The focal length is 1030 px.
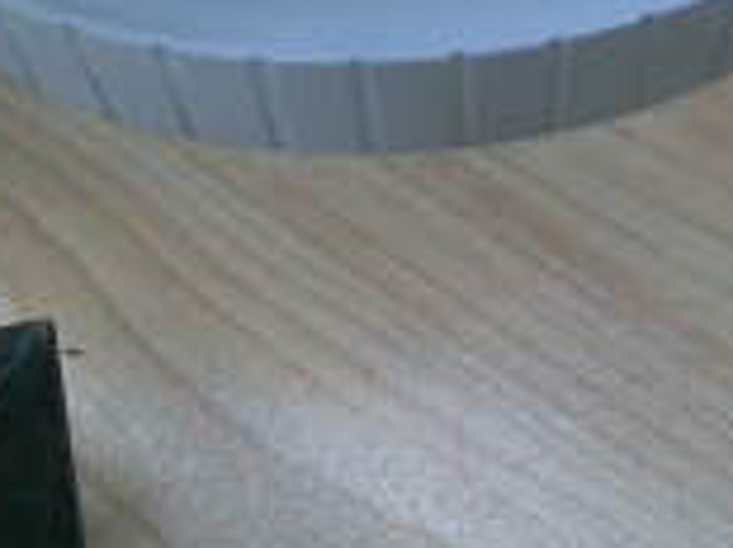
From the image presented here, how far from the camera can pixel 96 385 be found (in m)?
0.107

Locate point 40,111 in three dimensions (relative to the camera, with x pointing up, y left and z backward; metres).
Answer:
(0.019, 0.037, -0.125)

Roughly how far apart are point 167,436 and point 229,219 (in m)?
0.025

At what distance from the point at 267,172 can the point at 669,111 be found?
0.046m

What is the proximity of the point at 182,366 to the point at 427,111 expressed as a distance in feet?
0.122

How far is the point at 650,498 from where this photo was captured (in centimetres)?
9.5

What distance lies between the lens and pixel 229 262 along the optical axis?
11.3cm

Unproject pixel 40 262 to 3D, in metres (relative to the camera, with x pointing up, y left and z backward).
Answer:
(0.001, 0.035, -0.115)

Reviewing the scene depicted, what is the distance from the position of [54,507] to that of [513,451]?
0.042 meters

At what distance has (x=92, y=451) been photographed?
104 mm

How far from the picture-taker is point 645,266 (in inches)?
4.21

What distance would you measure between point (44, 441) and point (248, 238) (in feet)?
0.129

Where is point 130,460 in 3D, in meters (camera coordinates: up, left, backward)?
(-0.018, 0.023, -0.103)

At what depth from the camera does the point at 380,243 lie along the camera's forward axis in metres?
0.112

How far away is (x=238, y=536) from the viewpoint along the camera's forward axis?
0.098 m

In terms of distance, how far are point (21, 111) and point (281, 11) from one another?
35mm

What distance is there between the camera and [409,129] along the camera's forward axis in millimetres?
114

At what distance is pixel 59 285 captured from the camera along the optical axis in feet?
0.371
